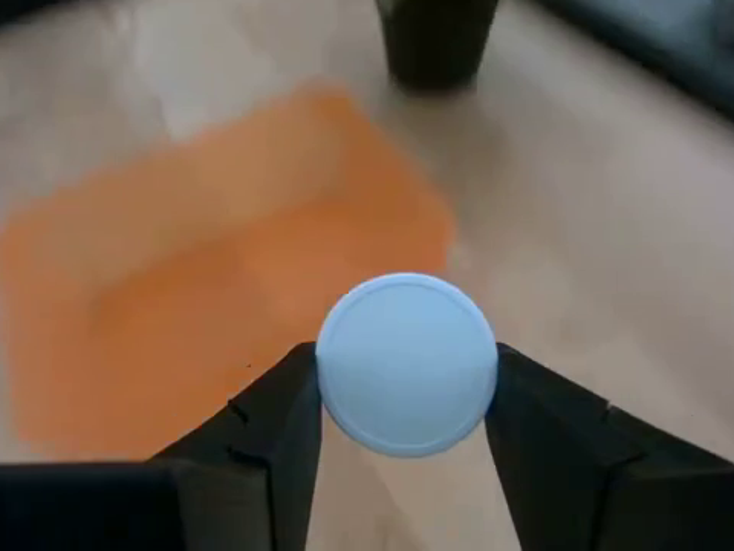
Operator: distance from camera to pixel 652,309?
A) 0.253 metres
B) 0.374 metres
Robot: A) 0.253 metres
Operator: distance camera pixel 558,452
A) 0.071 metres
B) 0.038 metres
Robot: A) 0.071 metres
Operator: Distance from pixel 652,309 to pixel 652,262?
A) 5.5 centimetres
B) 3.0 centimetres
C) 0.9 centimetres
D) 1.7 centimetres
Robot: B) 3.0 centimetres
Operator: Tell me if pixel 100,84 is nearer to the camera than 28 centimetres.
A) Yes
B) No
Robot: B) No
